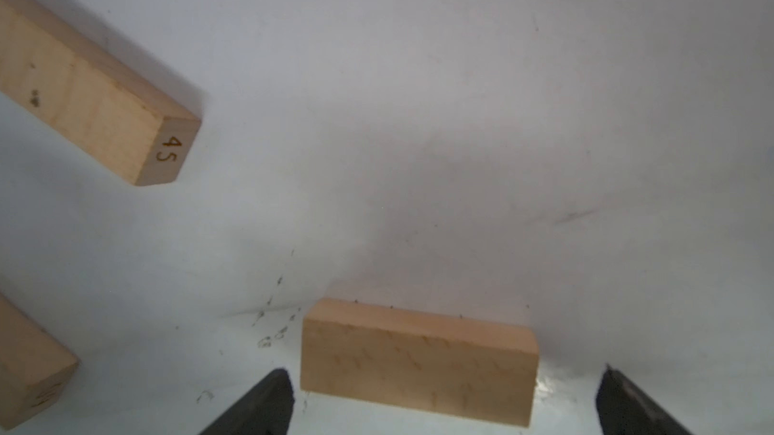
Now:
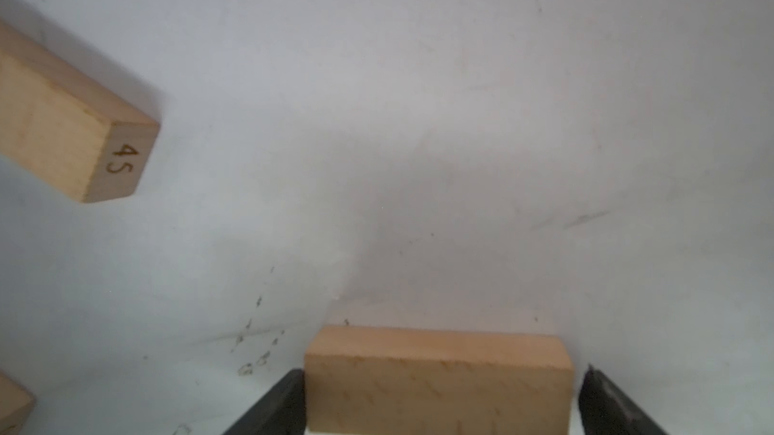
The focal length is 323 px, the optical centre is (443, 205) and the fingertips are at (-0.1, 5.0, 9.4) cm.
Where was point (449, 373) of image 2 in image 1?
[429, 347]
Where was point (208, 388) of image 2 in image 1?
[230, 358]
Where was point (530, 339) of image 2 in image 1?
[503, 324]
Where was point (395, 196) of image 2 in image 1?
[404, 189]
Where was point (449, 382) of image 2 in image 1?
[429, 355]
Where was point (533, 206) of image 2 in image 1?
[527, 203]
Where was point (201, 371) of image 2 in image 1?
[224, 342]
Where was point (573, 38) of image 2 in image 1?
[566, 54]
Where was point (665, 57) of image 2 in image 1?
[649, 73]
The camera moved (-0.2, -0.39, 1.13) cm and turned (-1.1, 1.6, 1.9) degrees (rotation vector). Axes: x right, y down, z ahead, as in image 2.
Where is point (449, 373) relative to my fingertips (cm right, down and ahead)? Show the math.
Same point in image 1: (429, 347)
Lens distortion: small
Without the rotation = (429, 347) rotated by (1.1, -1.6, -1.9) degrees = (425, 340)
Shift in y = 340 − 373 = -33 px
Pixels from centre = 340 − 205 = 135 px
Depth = (focal length × move down − pixels from centre × move ahead) ÷ shift = (323 × (-0.39) − 135 × 1.13) ÷ (-33) = (-125.97 − 152.55) ÷ (-33) = -278.52 ÷ (-33) = 8.4 cm
Right of the camera ≈ 0.2 cm
Down from the camera ≈ 4.1 cm
Offset = (right, down, depth) − fingertips = (0.2, 4.1, 8.4) − (-0.1, 5.0, 9.4) = (0.3, -0.9, -1.0) cm
Between the fingers? maybe
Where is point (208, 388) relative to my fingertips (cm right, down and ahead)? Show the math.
Same point in image 1: (230, 358)
Lens distortion: small
Without the rotation = (230, 358) rotated by (1.1, -1.6, -1.9) degrees = (224, 360)
Shift in y = 360 − 388 = -28 px
Pixels from centre = 360 − 205 = 155 px
Depth = (focal length × move down − pixels from centre × move ahead) ÷ shift = (323 × (-0.39) − 155 × 1.13) ÷ (-28) = (-125.97 − 175.15) ÷ (-28) = -301.12 ÷ (-28) = 10.8 cm
Right of the camera ≈ -7.9 cm
Down from the camera ≈ 5.8 cm
Offset = (right, down, depth) − fingertips = (-7.9, 5.8, 10.8) − (-0.1, 5.0, 9.4) = (-7.8, 0.8, 1.4) cm
Between the fingers? no
